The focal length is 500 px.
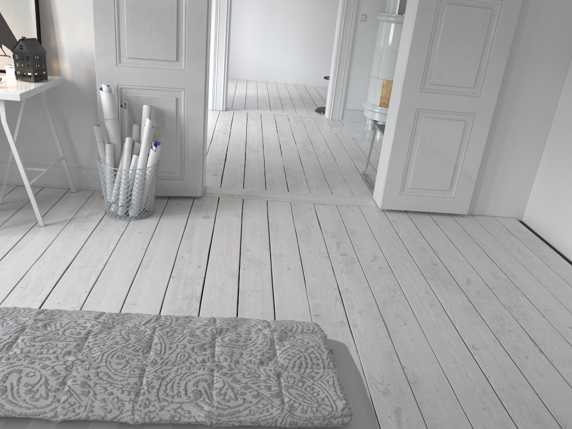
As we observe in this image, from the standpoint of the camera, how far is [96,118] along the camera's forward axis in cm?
332

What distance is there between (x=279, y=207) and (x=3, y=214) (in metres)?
1.75

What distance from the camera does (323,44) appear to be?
8.78 m

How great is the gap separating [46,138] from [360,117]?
4.15m

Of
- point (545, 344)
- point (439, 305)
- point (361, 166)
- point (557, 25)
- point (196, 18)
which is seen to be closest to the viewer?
point (545, 344)

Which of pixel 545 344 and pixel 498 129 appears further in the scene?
pixel 498 129

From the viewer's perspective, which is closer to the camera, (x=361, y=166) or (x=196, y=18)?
(x=196, y=18)

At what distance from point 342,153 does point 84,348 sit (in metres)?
4.18

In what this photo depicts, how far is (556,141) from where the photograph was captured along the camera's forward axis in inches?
136

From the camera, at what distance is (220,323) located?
4.10ft

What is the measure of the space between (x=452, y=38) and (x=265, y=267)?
1.91 metres

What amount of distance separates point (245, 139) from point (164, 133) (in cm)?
191

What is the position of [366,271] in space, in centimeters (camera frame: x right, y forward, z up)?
(46, 279, -33)

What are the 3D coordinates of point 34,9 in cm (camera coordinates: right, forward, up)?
(-151, 298, 123)

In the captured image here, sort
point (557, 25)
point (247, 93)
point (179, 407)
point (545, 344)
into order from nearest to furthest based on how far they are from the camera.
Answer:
point (179, 407), point (545, 344), point (557, 25), point (247, 93)

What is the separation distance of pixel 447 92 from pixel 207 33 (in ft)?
5.34

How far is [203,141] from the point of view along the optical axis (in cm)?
337

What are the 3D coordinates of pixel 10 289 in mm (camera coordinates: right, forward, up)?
(-1280, 2305, -355)

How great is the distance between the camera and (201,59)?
10.4ft

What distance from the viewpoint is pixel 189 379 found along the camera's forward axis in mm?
1038

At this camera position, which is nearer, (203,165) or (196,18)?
(196,18)

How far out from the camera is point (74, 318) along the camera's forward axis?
3.94ft

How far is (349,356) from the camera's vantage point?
1285 mm
